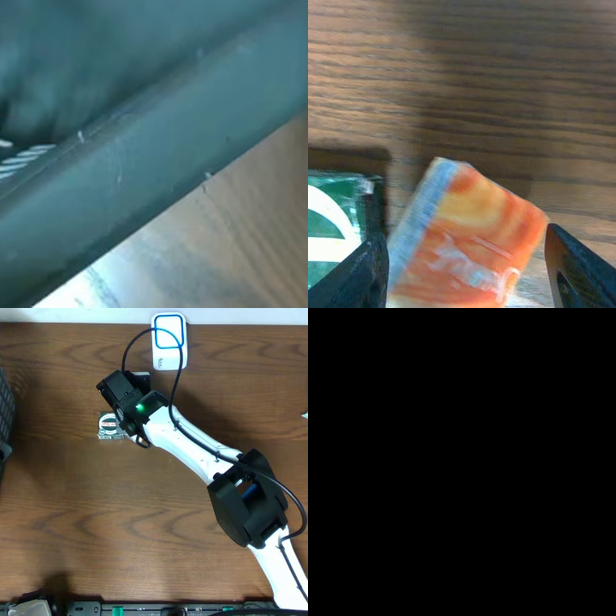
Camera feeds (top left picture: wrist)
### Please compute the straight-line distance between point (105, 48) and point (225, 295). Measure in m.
0.161 m.

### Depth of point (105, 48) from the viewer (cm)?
37.1 cm.

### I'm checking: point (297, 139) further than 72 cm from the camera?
No.

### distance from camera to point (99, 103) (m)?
0.369 m.

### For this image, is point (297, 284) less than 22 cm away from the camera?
No.

